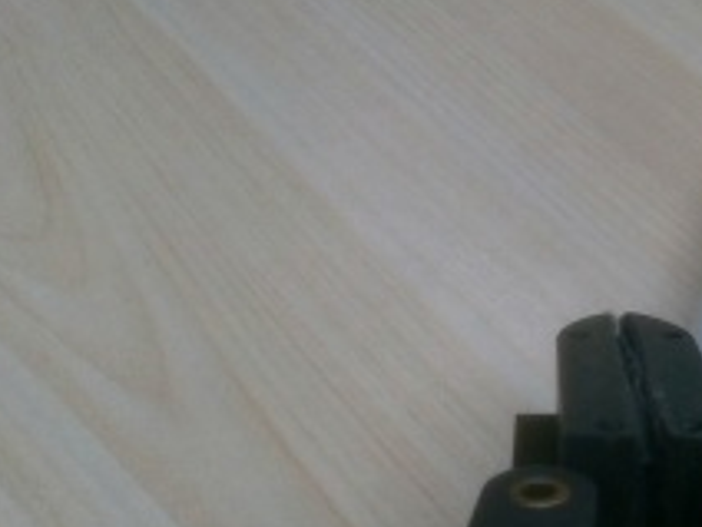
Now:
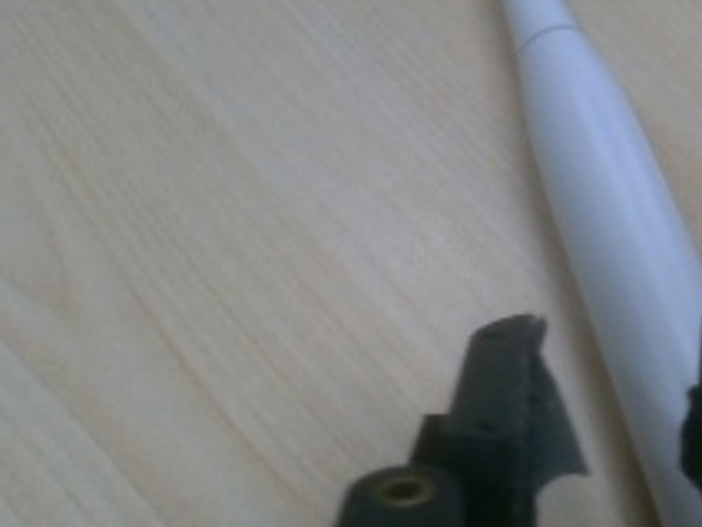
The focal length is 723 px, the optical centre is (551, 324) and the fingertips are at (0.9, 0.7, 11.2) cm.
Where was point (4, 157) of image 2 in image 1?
[101, 242]
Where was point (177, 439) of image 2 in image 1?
out of view
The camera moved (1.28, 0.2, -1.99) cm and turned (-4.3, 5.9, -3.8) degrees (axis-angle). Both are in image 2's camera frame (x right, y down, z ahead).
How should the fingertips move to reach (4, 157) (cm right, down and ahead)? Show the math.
Same point in image 1: (101, 242)
Lens distortion: small
Without the rotation = (101, 242) rotated by (4.3, -5.9, 3.8) degrees = (-8, 143)
Shift in y = 143 - 157 = -14 px
Pixels from centre = 143 - 324 = -181 px
Depth = (focal length * move down - pixels from centre * move ahead) / shift = (723 * 0.2 - (-181) * (-1.99)) / (-14) = (144.6 - 360.19) / (-14) = -215.59 / (-14) = 15.4 cm
Right of the camera: about -11.8 cm
Down from the camera: about -3.6 cm
From the fingertips = (right, down, depth) - fingertips = (-11.8, -3.6, 15.4) - (0.9, 0.7, 11.2) = (-12.7, -4.3, 4.2) cm
Between the fingers? no
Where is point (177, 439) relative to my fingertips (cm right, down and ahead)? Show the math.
Same point in image 1: out of view, so can't triangulate
Depth: about 14.0 cm
Right of the camera = (x - centre x) * depth / focal length = (177 - 551) * 14.0 / 723 = -7.2 cm
Down from the camera = (y - centre y) * depth / focal length = (439 - 324) * 14.0 / 723 = 2.2 cm
From the fingertips = (right, down, depth) - fingertips = (-7.2, 2.2, 14.0) - (0.9, 0.7, 11.2) = (-8.1, 1.5, 2.8) cm
Between the fingers? no
